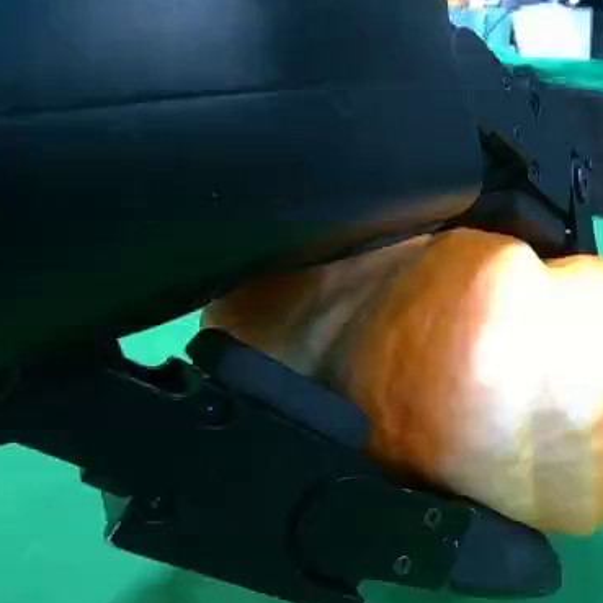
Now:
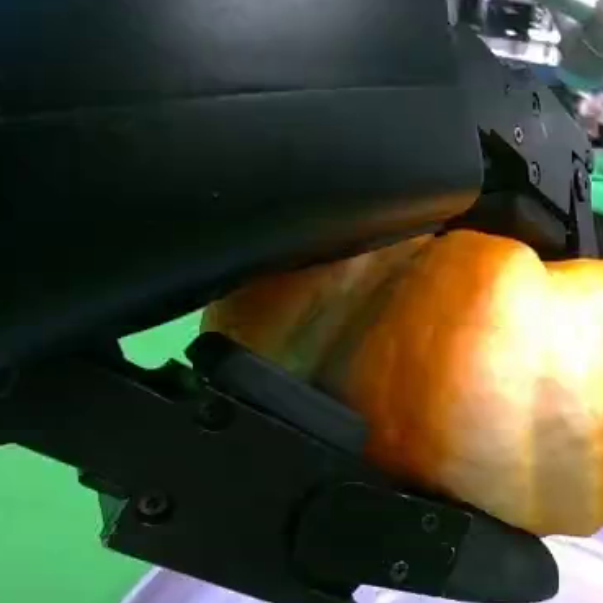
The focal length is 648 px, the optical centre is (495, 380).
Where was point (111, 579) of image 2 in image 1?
out of view
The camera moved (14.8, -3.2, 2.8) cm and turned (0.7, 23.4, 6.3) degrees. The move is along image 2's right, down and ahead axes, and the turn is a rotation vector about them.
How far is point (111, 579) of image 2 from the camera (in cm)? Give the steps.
Same point in image 1: out of view, so can't triangulate
Estimated depth ≈ 20.4 cm
